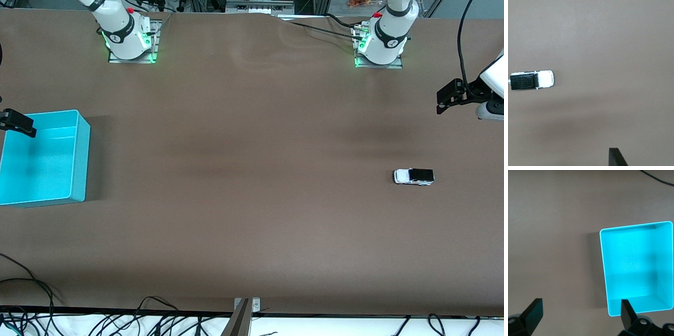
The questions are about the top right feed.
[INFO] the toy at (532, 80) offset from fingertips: 9.1 centimetres to the left, 3.3 centimetres up and 37.7 centimetres forward
